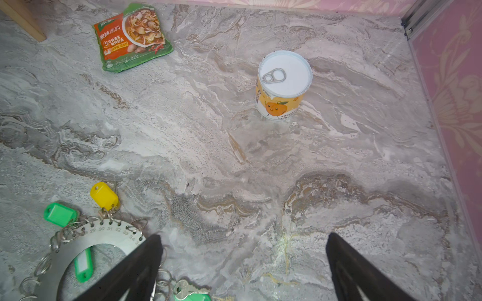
need to line the fingers up with the plate at column 86, row 242, which way, left or right? Left for the plate at column 86, row 242.
How far does the plate at column 86, row 242 lie from the point of view of this shot (metres)? It's about 0.214m away.
